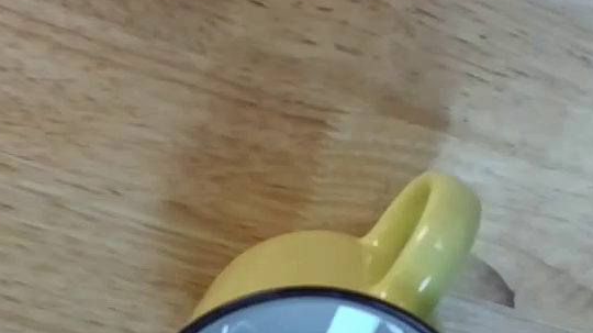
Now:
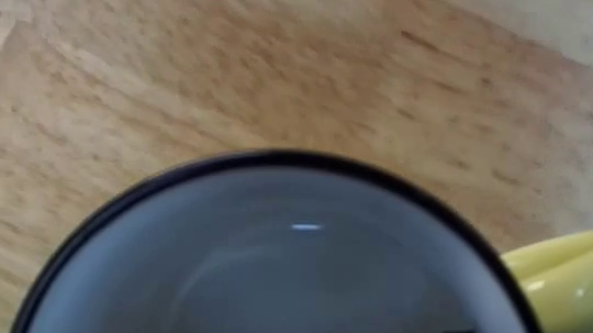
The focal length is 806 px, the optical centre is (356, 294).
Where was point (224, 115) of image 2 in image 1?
[103, 21]
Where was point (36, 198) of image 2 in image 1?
out of view
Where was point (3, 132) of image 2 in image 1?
out of view
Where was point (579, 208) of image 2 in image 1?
[411, 68]
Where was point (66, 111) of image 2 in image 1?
out of view
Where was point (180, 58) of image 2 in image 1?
out of view
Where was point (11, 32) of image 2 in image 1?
out of view
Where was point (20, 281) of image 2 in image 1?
out of view
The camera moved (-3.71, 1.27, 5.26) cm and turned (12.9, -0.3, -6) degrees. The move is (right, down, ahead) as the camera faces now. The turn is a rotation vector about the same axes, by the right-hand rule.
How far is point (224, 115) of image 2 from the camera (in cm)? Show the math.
Same point in image 1: (103, 21)
Lens distortion: small
With the camera's turn undone = (103, 21) rotated by (-12.9, 0.3, 6) degrees = (140, 189)
Disparity in x = 140 − 224 = -84 px
Pixels from centre = 140 − 356 = -216 px
Depth = (focal length × move right − pixels from centre × move ahead) / disparity = (806 × (-3.71) − (-216) × 5.26) / (-84) = (-2990.26 − (-1136.16)) / (-84) = -1854.1 / (-84) = 22.1 cm
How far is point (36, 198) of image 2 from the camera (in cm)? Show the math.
Same point in image 1: out of view, so can't triangulate
Estimated depth ≈ 22.0 cm
